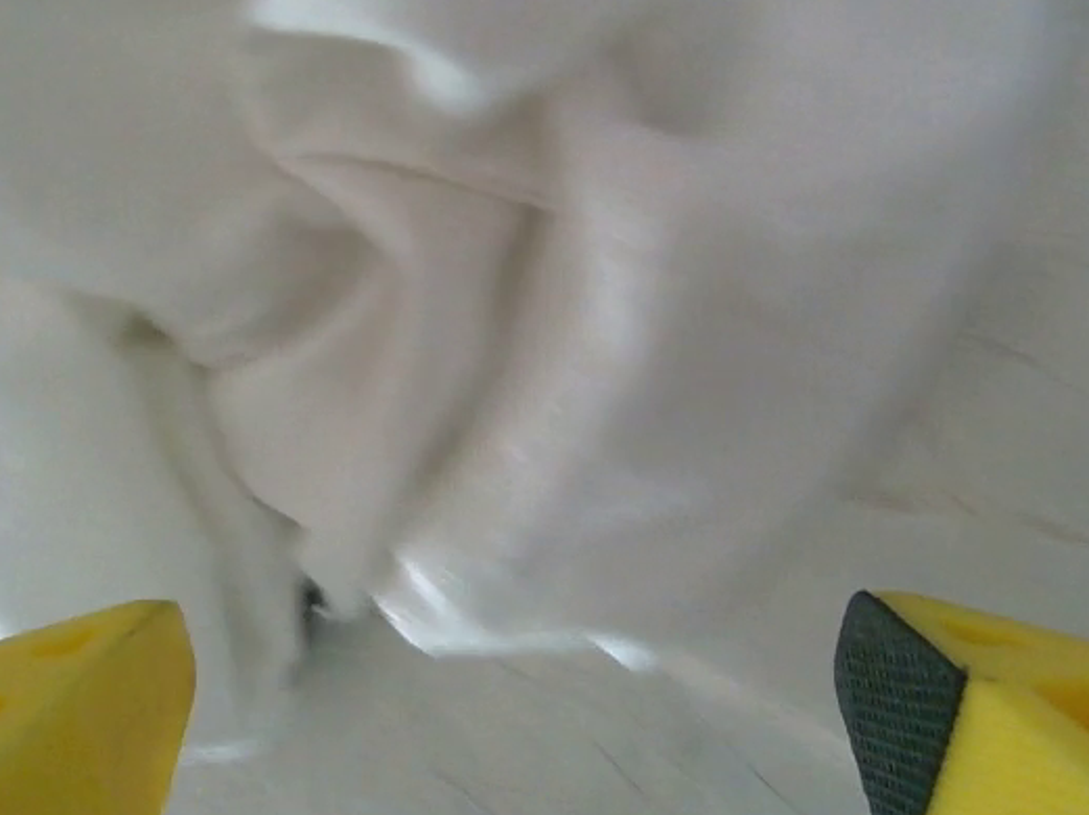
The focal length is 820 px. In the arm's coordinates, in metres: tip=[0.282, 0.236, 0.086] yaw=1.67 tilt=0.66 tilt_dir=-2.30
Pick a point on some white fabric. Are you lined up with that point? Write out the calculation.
White fabric: at (444, 222)
Spot straight below the gripper: (677, 527)
Offset right in the picture ≈ -0.032 m
Offset up in the picture ≈ 0.054 m
Picture right, in the arm's axes = (cos(yaw), sin(yaw)) = (cos(1.67), sin(1.67)) = (-0.099, 0.995)
Picture up, in the arm's axes = (-sin(yaw), cos(yaw)) = (-0.995, -0.099)
Move = offset right × picture right + offset up × picture up = -0.032 × (-0.099, 0.995) + 0.054 × (-0.995, -0.099) = (-0.051, -0.037) m
Goal = tip + move = (0.282, 0.236) + (-0.051, -0.037) = (0.231, 0.199) m
Length of the move = √((-0.051)² + (-0.037)²) = 0.063 m
Lined up (within 0.02 m)? 0.063 ≥ 0.02, so no
